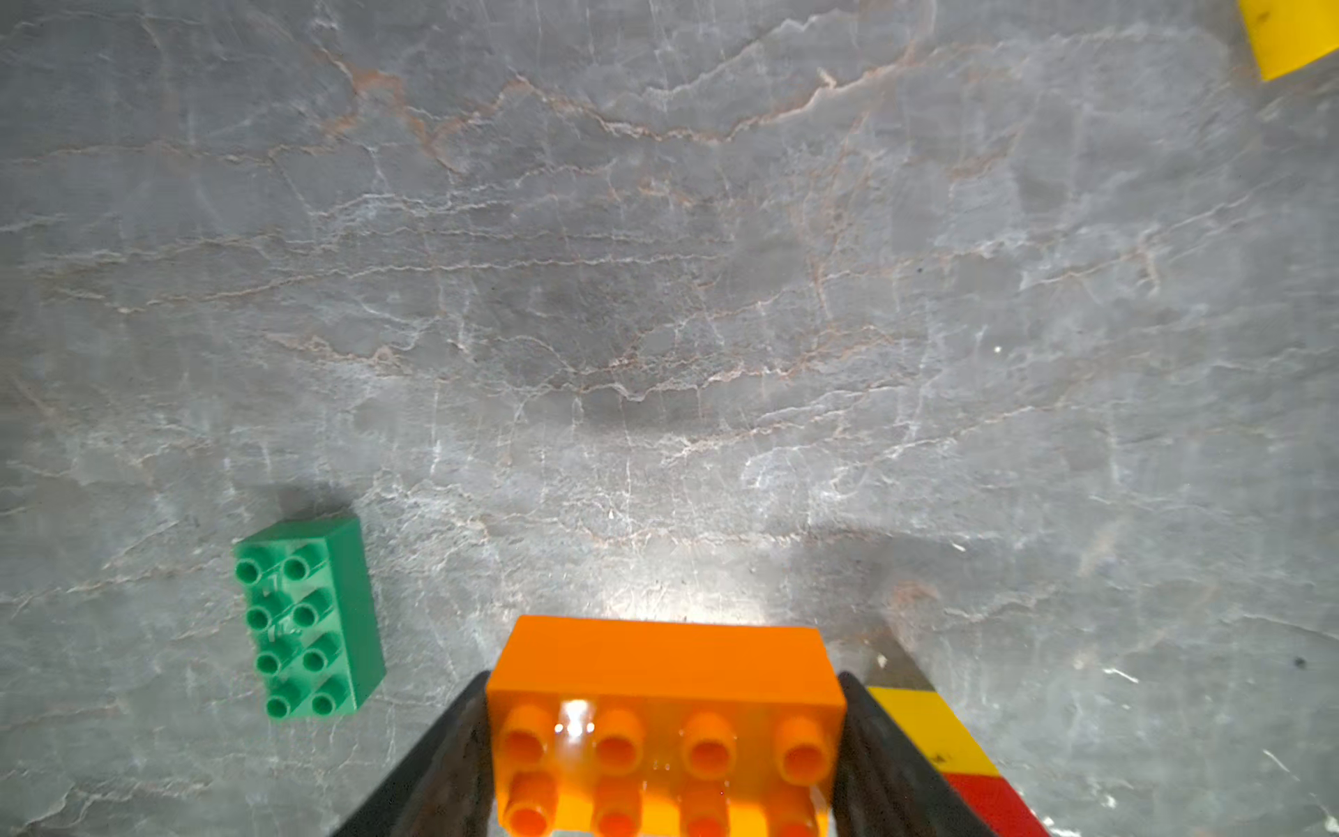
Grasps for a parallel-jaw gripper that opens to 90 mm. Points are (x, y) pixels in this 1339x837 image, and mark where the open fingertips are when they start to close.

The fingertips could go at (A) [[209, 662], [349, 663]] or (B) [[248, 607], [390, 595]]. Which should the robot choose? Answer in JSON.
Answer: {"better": "B", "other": "finger_hits_object"}

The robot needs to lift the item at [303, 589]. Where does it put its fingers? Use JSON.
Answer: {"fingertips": [[266, 497], [377, 712]]}

